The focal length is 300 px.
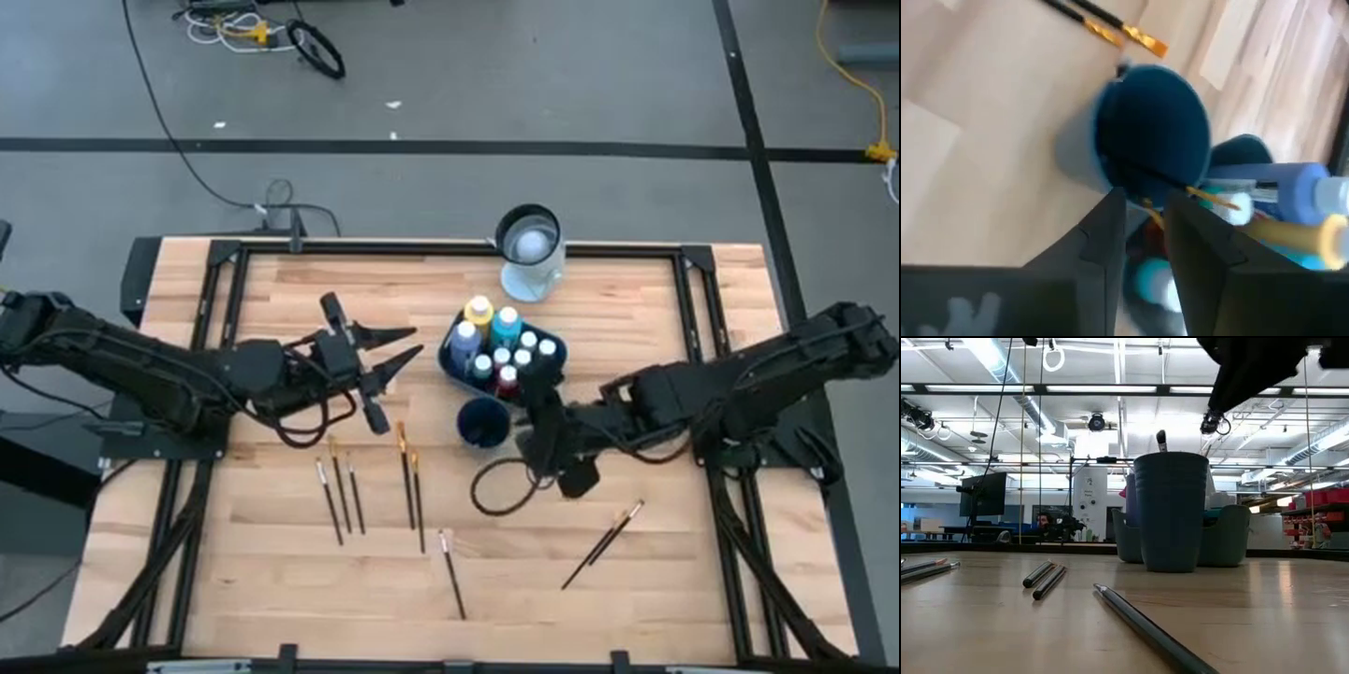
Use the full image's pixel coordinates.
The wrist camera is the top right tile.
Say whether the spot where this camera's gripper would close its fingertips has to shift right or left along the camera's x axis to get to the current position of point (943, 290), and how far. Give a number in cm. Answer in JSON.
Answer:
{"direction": "left", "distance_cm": 3.0}

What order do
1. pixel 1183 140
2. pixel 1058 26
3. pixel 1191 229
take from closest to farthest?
pixel 1191 229
pixel 1183 140
pixel 1058 26

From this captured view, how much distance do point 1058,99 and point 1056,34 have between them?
5.9 cm

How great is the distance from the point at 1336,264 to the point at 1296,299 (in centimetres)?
24.0

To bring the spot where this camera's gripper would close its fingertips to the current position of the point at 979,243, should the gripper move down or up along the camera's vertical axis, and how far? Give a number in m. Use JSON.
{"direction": "down", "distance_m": 0.042}

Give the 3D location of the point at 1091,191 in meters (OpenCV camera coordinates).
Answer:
(-0.032, 0.023, 0.289)

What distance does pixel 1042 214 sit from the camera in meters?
0.265

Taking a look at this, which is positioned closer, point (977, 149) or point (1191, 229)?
point (1191, 229)

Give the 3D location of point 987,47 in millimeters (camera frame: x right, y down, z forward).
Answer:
(-113, -99, 244)

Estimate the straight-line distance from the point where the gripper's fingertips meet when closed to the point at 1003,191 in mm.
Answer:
179

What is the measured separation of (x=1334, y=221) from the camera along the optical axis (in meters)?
0.234

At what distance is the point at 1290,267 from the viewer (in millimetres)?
58

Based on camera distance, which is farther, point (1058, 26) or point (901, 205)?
point (1058, 26)

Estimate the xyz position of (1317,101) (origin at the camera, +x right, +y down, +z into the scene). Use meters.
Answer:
(0.303, -0.105, 0.478)

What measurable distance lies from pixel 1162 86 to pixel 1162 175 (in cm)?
6.4

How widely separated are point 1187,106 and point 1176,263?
0.130 m

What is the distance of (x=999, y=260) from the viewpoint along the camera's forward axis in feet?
0.811

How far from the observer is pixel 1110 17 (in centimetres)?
29.5

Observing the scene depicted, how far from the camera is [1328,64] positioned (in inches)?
19.41

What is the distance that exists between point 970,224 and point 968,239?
12 millimetres

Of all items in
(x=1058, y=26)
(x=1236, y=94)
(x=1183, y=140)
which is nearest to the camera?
(x=1183, y=140)

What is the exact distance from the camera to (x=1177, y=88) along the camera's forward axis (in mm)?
191

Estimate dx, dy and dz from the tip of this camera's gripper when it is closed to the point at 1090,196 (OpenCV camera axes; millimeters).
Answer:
(-42, 8, 179)

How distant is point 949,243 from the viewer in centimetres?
23.0

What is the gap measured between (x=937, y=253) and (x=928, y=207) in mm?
36

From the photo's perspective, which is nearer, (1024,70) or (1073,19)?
(1024,70)

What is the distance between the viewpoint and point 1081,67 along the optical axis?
28.5 cm
